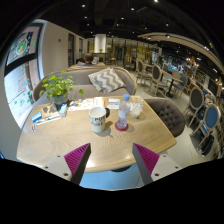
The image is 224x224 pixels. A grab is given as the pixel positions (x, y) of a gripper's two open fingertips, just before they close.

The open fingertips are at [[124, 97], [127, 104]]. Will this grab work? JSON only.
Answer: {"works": true}

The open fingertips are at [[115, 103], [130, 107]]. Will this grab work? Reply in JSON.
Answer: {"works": false, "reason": "misses"}

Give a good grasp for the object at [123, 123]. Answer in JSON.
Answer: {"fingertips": [[118, 99], [132, 103]]}

